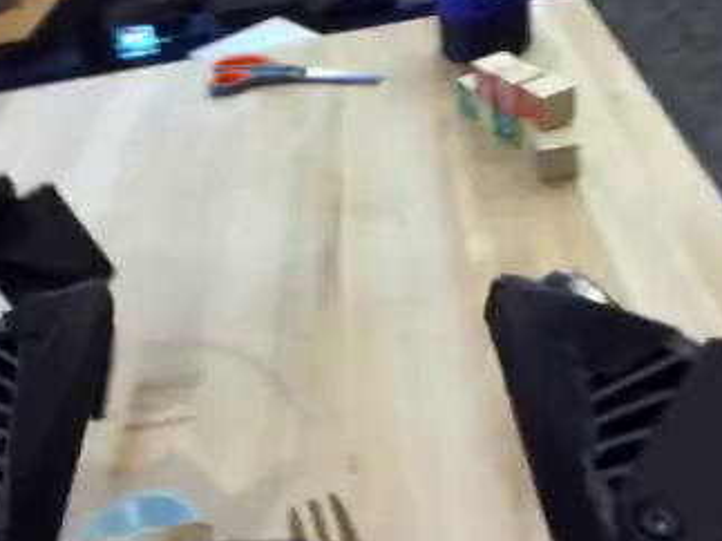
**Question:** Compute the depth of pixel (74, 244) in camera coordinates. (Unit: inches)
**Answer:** 13.8

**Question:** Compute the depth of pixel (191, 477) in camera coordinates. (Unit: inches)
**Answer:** 18.3

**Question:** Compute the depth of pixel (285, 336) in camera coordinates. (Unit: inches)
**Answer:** 21.5

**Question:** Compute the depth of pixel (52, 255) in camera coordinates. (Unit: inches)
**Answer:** 13.6

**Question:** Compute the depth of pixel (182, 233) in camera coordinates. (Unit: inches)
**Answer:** 26.4

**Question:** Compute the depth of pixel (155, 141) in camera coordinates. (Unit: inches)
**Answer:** 32.0

